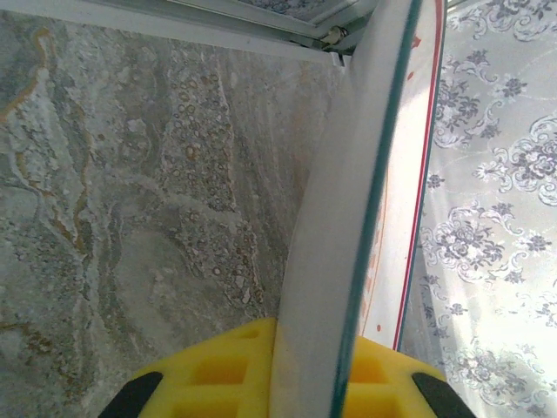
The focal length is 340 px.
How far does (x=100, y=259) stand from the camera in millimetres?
100

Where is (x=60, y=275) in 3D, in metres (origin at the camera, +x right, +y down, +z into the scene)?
(-0.060, 0.018, 0.092)

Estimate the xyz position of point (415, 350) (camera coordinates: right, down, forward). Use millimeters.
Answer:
(106, 112, 270)

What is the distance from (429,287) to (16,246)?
31.1cm

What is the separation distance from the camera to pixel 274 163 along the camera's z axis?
162 millimetres

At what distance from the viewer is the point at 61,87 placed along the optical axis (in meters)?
0.097

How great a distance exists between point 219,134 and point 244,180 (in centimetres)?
2.2

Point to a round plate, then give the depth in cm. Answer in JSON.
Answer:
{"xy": [348, 218], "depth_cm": 5.6}

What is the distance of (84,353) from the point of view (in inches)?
3.70

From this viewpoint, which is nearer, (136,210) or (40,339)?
(40,339)

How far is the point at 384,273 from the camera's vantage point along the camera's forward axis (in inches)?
7.44

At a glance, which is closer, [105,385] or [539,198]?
[105,385]

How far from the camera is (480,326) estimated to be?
292 millimetres

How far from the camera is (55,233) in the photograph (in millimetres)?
92

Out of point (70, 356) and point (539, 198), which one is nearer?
point (70, 356)

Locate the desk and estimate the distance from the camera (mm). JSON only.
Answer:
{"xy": [130, 218], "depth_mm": 108}

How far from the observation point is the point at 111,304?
10.1cm

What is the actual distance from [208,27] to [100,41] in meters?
0.116

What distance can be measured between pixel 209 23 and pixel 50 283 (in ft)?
0.583
